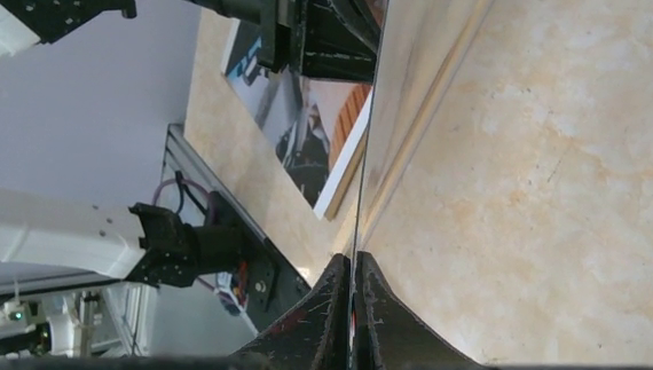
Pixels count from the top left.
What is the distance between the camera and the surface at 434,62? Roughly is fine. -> 38 cm
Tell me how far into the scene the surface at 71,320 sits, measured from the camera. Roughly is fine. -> 139 cm
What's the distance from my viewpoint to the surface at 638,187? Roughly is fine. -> 26 cm
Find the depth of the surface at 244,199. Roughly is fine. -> 65 cm
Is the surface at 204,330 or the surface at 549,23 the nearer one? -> The surface at 549,23
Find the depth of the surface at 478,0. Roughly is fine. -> 34 cm
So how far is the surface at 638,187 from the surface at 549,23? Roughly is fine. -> 12 cm
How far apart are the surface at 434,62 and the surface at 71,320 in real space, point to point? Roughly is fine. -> 136 cm
